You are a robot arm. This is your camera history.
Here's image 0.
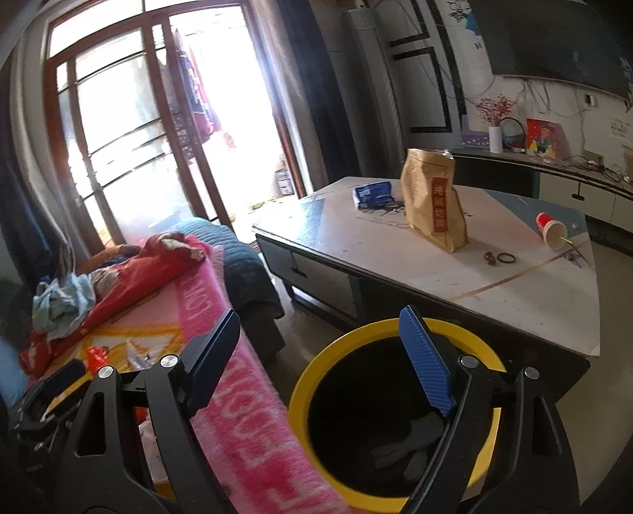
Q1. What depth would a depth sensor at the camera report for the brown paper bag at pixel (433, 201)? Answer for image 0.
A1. Roughly 21.1 inches

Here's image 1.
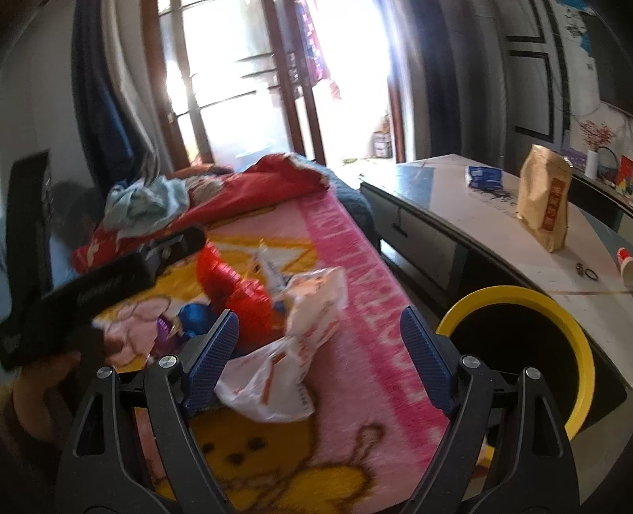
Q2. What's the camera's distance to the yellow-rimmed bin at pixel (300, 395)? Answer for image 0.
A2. Roughly 10.7 inches

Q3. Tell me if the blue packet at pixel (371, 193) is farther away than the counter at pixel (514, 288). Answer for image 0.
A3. Yep

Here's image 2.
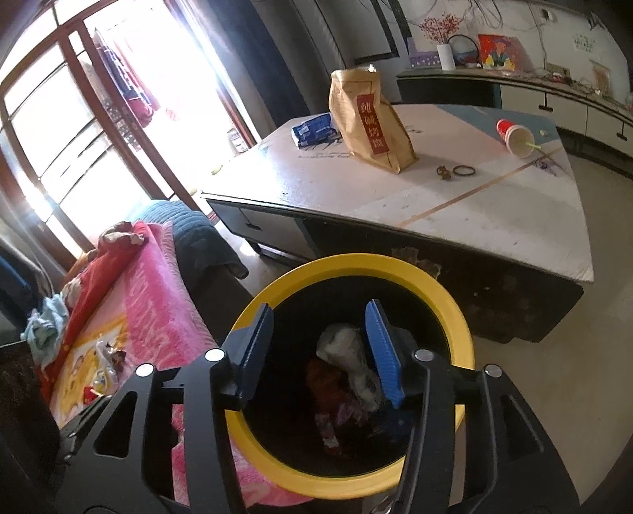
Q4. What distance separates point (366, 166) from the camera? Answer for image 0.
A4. Roughly 82.1 inches

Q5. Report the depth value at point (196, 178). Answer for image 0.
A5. Roughly 61.1 inches

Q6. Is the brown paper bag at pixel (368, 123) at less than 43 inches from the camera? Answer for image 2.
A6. Yep

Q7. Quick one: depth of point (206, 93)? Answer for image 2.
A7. Roughly 78.5 inches

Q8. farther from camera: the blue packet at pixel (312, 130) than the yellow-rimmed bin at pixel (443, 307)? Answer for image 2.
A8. Yep

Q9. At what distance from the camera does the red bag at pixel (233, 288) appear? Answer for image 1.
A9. Roughly 9.2 inches

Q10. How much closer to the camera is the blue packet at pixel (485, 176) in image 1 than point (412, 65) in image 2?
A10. 23.8 inches

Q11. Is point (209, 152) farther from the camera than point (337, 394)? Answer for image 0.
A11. Yep

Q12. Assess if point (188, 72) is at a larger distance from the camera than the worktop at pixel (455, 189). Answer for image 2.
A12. Yep

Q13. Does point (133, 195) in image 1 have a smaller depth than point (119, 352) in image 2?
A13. Nope

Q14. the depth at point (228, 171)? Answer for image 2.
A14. Roughly 41.3 inches

